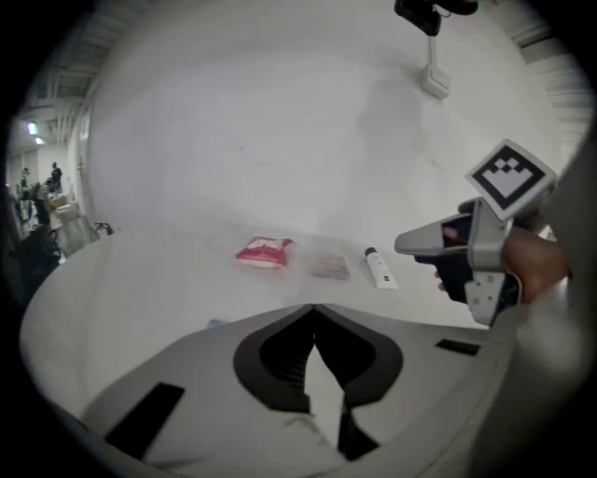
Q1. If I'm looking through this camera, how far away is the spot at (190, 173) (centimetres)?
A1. 37 centimetres

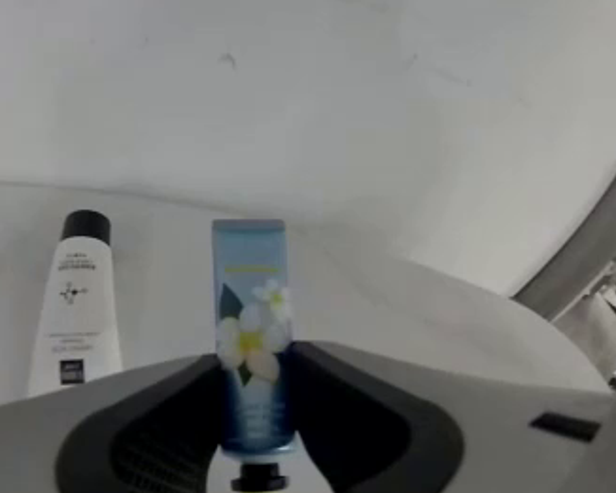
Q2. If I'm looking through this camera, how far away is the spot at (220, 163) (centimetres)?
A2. 21 centimetres

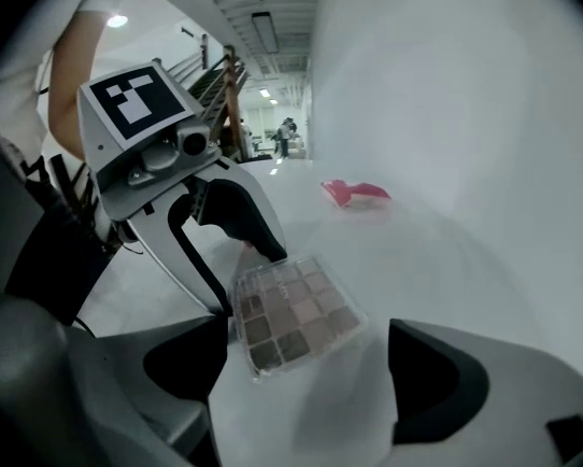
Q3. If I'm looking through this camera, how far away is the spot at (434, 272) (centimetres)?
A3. 11 centimetres

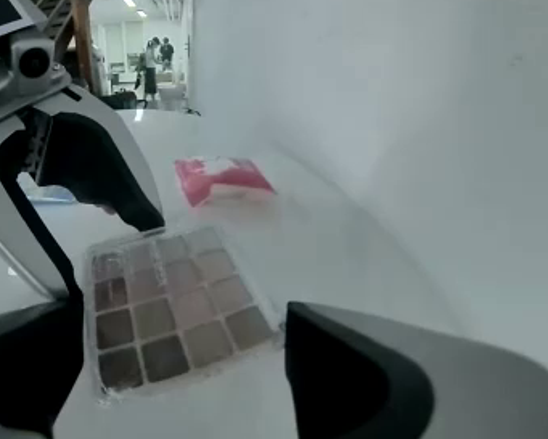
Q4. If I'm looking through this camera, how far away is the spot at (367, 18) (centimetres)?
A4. 21 centimetres

